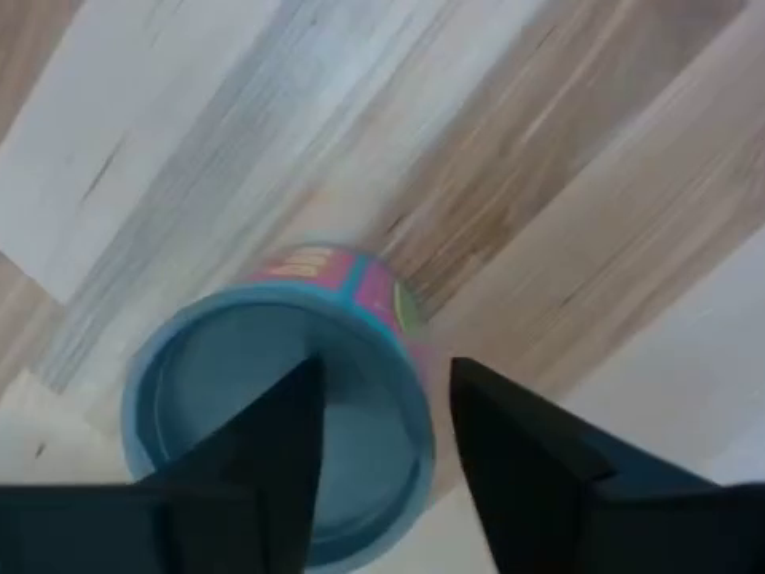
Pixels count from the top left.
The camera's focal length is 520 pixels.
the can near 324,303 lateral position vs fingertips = Left: 1.2cm
